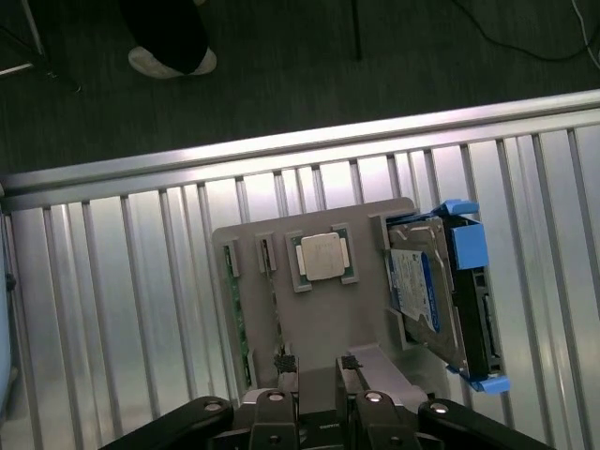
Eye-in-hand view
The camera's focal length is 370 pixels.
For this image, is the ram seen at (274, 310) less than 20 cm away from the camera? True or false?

False.

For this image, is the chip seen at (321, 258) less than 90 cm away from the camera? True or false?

True.

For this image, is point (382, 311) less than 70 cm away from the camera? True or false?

True.

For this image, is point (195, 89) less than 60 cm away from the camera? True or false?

False.

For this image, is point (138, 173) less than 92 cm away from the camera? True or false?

True.

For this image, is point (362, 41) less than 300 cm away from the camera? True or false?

True.

